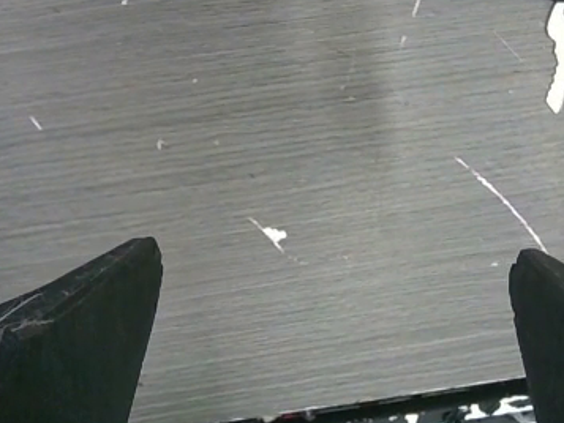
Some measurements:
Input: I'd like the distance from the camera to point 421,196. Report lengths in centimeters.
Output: Depth: 30.0 centimeters.
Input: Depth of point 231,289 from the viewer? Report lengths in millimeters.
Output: Close to 315 millimeters.
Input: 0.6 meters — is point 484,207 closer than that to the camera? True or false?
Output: True
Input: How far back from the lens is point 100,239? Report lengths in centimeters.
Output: It's about 30.9 centimeters away.
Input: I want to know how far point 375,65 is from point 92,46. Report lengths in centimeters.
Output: They're about 12.8 centimeters apart.
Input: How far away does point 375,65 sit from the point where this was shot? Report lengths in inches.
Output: That's 11.1 inches.
